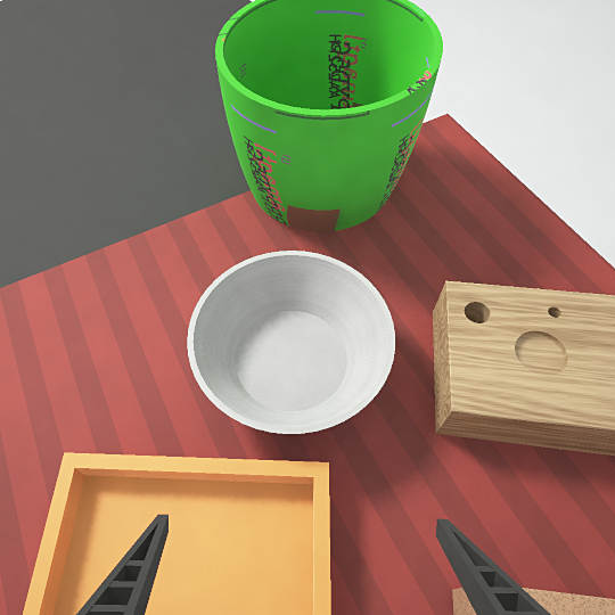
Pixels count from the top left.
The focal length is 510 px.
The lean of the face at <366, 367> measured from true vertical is 33°.
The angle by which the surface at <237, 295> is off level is 58°.
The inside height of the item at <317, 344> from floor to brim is 3 cm.
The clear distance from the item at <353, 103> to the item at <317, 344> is 4 cm.
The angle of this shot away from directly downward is 32°.
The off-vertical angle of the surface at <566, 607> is 90°.
